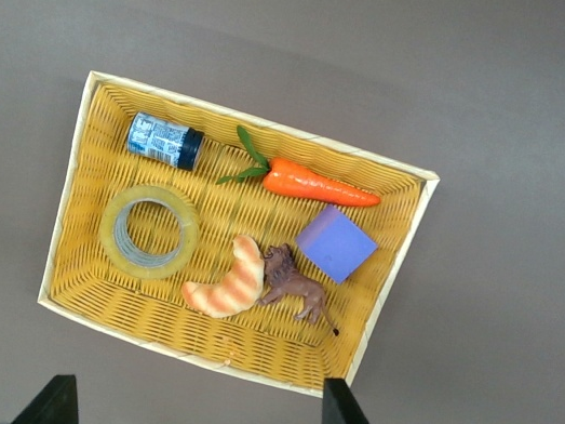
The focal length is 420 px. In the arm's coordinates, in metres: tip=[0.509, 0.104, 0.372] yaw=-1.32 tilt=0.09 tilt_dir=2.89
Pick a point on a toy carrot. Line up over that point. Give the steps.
Toy carrot: at (287, 179)
Spot straight below the gripper: (233, 225)
Error right in the image: about 0.064 m
Error up in the image: about 0.060 m
Image right, in the arm's axes = (cos(yaw), sin(yaw)) = (cos(-1.32), sin(-1.32)) = (0.248, -0.969)
Image up, in the arm's axes = (-sin(yaw), cos(yaw)) = (0.969, 0.248)
Move = error right * image right + error up * image up = 0.064 * (0.248, -0.969) + 0.060 * (0.969, 0.248) = (0.074, -0.047) m
New position = tip + move = (0.509, 0.104) + (0.074, -0.047) = (0.583, 0.057) m
Length of the move = sqrt(0.074^2 + (-0.047)^2) = 0.088 m
Already lined up (within 0.02 m)? 0.088 >= 0.02, so no
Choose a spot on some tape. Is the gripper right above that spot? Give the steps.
Tape: at (144, 265)
Spot straight below the gripper: (233, 225)
Error right in the image: about -0.104 m
Error up in the image: about -0.039 m
Image right, in the arm's axes = (cos(yaw), sin(yaw)) = (cos(-1.32), sin(-1.32)) = (0.248, -0.969)
Image up, in the arm's axes = (-sin(yaw), cos(yaw)) = (0.969, 0.248)
Move = error right * image right + error up * image up = -0.104 * (0.248, -0.969) + (-0.039) * (0.969, 0.248) = (-0.064, 0.091) m
New position = tip + move = (0.509, 0.104) + (-0.064, 0.091) = (0.445, 0.195) m
Length of the move = sqrt((-0.064)^2 + 0.091^2) = 0.111 m
Lined up (within 0.02 m)? 0.111 >= 0.02, so no
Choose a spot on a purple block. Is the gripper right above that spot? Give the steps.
Purple block: at (331, 241)
Spot straight below the gripper: (233, 225)
Error right in the image: about 0.111 m
Error up in the image: about -0.008 m
Image right, in the arm's axes = (cos(yaw), sin(yaw)) = (cos(-1.32), sin(-1.32)) = (0.248, -0.969)
Image up, in the arm's axes = (-sin(yaw), cos(yaw)) = (0.969, 0.248)
Move = error right * image right + error up * image up = 0.111 * (0.248, -0.969) + (-0.008) * (0.969, 0.248) = (0.020, -0.110) m
New position = tip + move = (0.509, 0.104) + (0.020, -0.110) = (0.529, -0.006) m
Length of the move = sqrt(0.020^2 + (-0.110)^2) = 0.112 m
Lined up (within 0.02 m)? 0.112 >= 0.02, so no
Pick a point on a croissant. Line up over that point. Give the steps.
Croissant: at (223, 299)
Spot straight below the gripper: (233, 225)
Error right in the image: about -0.012 m
Error up in the image: about -0.085 m
Image right, in the arm's axes = (cos(yaw), sin(yaw)) = (cos(-1.32), sin(-1.32)) = (0.248, -0.969)
Image up, in the arm's axes = (-sin(yaw), cos(yaw)) = (0.969, 0.248)
Move = error right * image right + error up * image up = -0.012 * (0.248, -0.969) + (-0.085) * (0.969, 0.248) = (-0.085, -0.009) m
New position = tip + move = (0.509, 0.104) + (-0.085, -0.009) = (0.424, 0.095) m
Length of the move = sqrt((-0.085)^2 + (-0.009)^2) = 0.085 m
Already lined up (within 0.02 m)? 0.085 >= 0.02, so no
